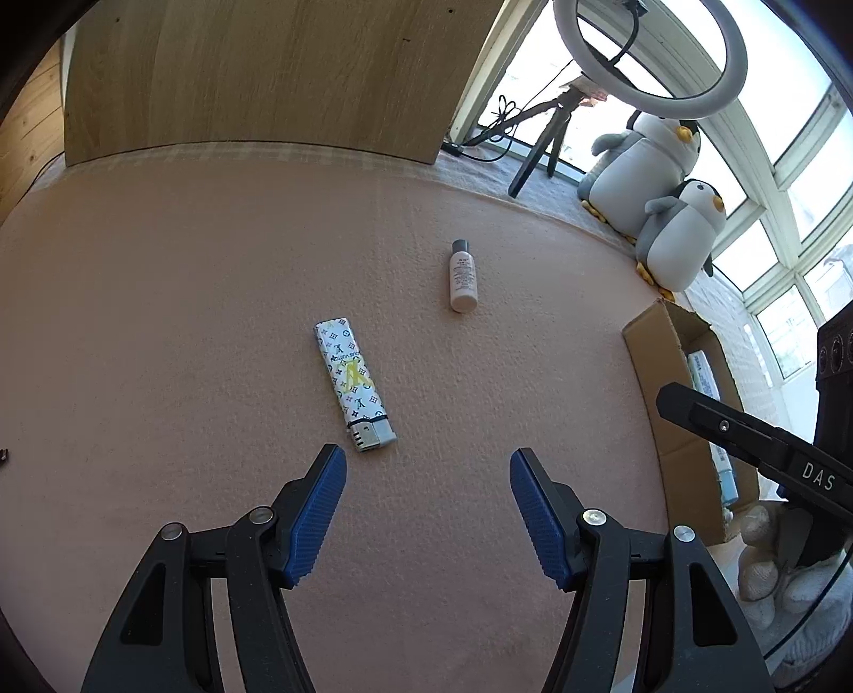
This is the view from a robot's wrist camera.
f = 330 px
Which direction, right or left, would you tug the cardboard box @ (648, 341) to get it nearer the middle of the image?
left
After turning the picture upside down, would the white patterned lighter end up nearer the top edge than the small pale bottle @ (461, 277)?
yes
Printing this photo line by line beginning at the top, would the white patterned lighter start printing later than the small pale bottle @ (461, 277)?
yes
